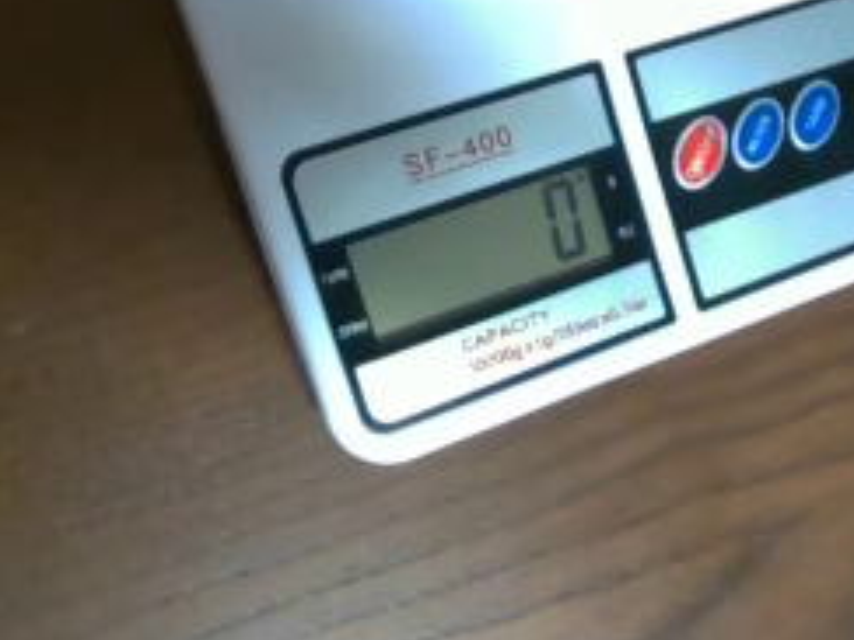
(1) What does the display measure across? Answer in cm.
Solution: 1.9 centimetres
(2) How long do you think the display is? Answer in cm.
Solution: 5.1 centimetres
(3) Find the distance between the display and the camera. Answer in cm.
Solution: 22.3 centimetres
